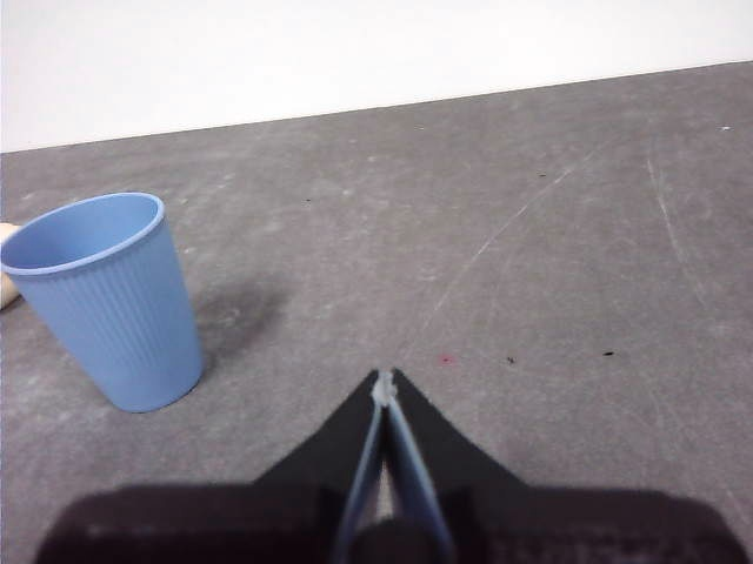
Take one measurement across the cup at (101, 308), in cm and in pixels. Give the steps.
Actual span ≈ 12.0 cm
Opposite edges: (74, 204), (129, 410)
Span in the image = sqrt((129 - 74)^2 + (410 - 204)^2) = 213 px
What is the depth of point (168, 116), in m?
0.757
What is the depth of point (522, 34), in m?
0.664
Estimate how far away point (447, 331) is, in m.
0.323
